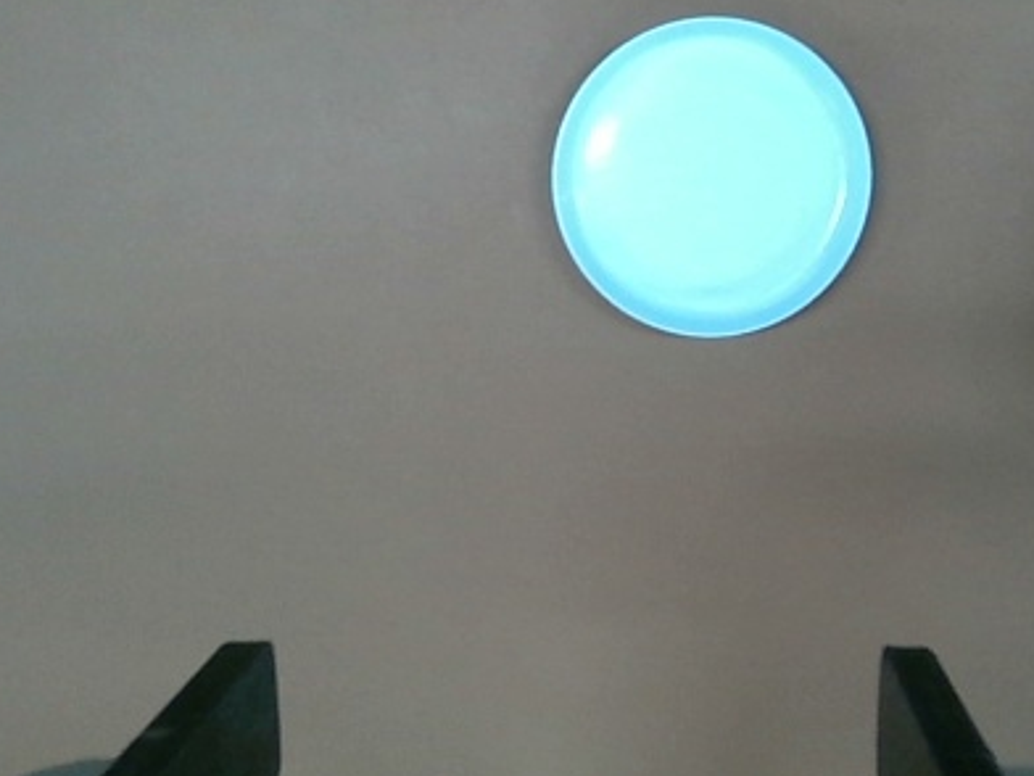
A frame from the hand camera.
Width-wise, the blue plate seen at (713, 167) comes in at nineteen centimetres.
Measured from the camera, the blue plate seen at (713, 167) is sixty-one centimetres away.
